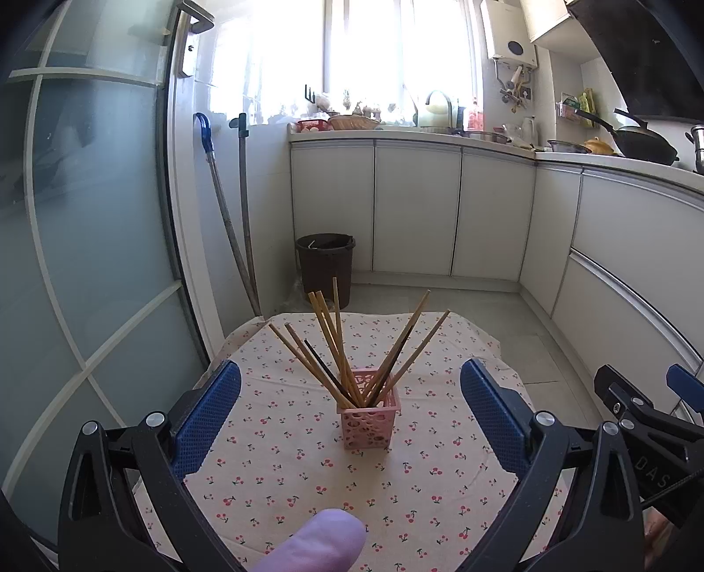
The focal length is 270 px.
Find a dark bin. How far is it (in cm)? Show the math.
Location: (326, 266)
Edge pixels: (300, 267), (351, 272)
Apparent span = √((351 - 300)² + (272 - 267)²) = 51 px
Actual span ≈ 22.0 cm
Distance = focal length · actual span / apparent span = 270 · 22.0 / 51 = 116.5 cm
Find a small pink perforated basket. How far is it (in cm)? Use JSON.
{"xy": [368, 420], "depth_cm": 31.3}
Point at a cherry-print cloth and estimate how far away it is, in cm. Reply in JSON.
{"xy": [308, 475], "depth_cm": 30.0}
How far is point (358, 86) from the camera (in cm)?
149.7
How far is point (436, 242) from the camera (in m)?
1.262
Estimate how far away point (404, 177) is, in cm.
114.7
